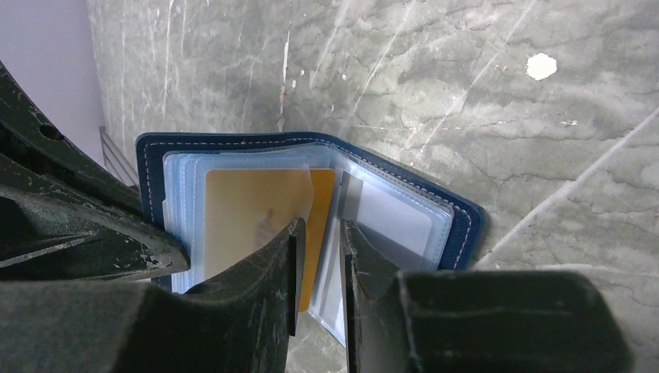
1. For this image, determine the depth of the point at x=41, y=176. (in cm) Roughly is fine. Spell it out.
thirteen centimetres
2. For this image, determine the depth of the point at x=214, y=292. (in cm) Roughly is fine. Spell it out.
seven centimetres
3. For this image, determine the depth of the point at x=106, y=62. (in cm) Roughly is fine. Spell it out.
forty-seven centimetres
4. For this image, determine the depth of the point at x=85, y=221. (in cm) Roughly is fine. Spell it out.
thirteen centimetres
